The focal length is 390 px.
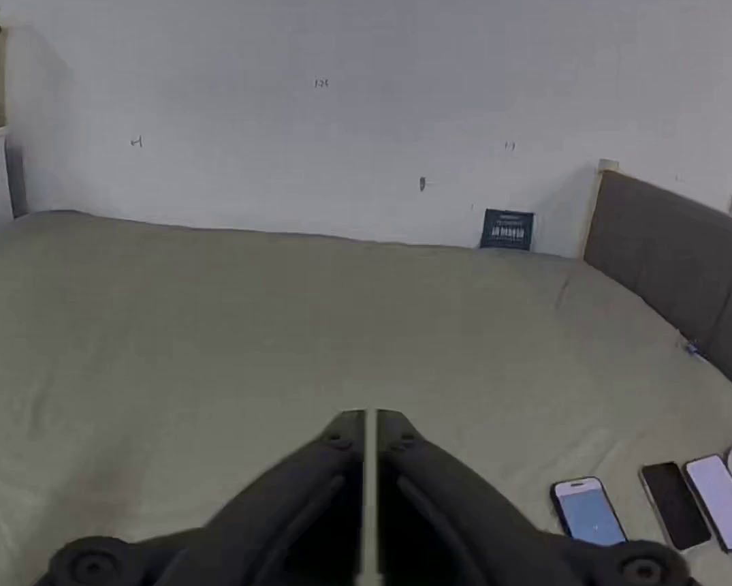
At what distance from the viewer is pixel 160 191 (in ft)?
3.87

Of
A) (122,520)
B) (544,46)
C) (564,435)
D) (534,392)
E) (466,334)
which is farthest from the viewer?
(544,46)

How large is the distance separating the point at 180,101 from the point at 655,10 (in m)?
1.70

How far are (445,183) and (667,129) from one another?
90.8cm

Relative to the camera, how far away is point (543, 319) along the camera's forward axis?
783 millimetres

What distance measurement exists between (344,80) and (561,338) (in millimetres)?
917

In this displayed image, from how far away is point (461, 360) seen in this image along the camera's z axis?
65.0 cm

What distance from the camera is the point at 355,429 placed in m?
0.10

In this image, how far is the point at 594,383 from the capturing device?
585 millimetres

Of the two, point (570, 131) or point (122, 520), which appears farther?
point (570, 131)

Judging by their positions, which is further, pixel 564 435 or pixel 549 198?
pixel 549 198

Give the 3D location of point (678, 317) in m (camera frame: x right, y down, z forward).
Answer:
(0.711, 0.080, 0.699)

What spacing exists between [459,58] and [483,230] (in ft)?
1.85

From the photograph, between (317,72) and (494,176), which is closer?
(317,72)

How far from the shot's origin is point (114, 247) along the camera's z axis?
3.065 ft

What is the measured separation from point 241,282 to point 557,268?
34.31 inches

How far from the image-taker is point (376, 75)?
1.03 m

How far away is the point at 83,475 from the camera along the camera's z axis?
352 millimetres

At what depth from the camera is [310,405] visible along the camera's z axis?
53.2cm

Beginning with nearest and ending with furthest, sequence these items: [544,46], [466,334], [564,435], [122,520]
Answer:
[122,520]
[564,435]
[466,334]
[544,46]

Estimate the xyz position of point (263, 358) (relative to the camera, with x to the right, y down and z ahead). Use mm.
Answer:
(-165, 108, 613)

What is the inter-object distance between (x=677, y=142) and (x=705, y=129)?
0.18m

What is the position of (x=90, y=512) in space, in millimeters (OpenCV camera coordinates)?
(-299, 251, 315)
